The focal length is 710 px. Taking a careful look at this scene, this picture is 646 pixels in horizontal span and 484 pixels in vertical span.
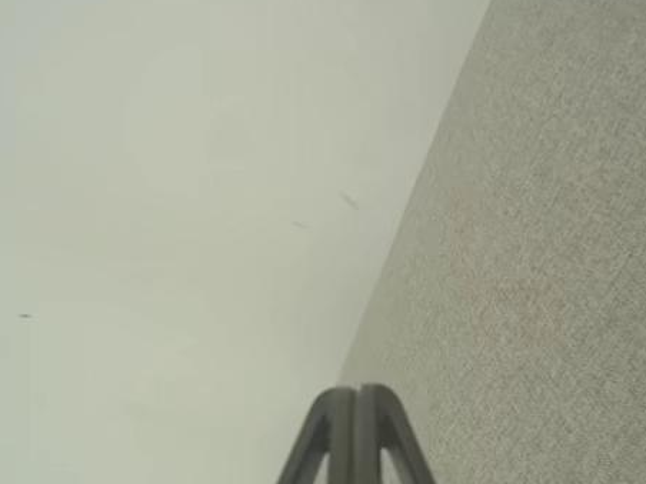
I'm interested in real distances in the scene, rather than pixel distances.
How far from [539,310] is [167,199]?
410mm

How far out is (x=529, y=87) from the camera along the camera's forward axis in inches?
14.50

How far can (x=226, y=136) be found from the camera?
1.993 feet

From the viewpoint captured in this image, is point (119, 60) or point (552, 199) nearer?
point (552, 199)

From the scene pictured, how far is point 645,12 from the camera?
27.6 centimetres

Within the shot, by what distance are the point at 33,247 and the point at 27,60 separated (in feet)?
0.480

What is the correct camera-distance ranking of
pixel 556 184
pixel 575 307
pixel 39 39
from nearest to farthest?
pixel 575 307
pixel 556 184
pixel 39 39

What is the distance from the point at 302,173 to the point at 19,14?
0.235 m

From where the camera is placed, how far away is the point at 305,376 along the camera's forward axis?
26.55 inches

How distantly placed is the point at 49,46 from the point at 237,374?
0.308 metres

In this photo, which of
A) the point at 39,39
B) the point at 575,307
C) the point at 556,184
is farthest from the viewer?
the point at 39,39

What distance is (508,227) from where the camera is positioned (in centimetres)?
33.8

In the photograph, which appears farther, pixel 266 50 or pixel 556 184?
pixel 266 50

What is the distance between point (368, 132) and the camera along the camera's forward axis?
24.13 inches

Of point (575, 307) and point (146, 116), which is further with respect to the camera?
point (146, 116)

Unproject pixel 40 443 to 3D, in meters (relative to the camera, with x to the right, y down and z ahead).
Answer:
(-0.264, 0.187, 0.649)

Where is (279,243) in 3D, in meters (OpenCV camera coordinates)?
(-0.038, 0.003, 0.637)

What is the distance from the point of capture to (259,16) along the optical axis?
22.97 inches

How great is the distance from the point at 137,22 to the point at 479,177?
0.314 meters

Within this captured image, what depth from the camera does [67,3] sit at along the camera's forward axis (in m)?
0.574

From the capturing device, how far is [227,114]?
0.603 meters

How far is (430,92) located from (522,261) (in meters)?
0.323

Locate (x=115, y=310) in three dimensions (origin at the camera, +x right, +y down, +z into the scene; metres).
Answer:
(-0.185, 0.063, 0.641)
